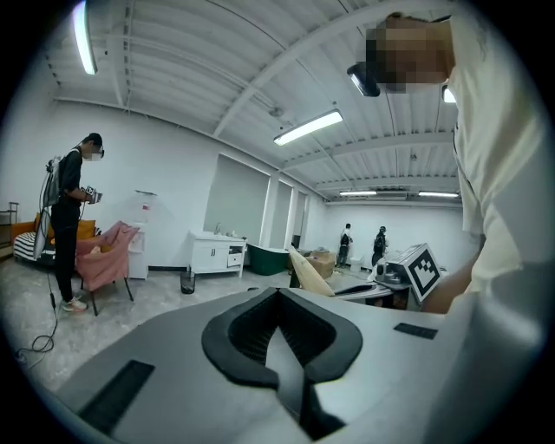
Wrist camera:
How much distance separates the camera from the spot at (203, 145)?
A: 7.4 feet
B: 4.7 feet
A

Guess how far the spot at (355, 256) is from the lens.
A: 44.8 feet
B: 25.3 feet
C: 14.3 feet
C

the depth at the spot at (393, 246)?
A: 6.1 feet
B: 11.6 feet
B

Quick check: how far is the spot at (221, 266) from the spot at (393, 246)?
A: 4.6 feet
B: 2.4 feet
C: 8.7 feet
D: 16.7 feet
D

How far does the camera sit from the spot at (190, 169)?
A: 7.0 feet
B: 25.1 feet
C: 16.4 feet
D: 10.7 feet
A

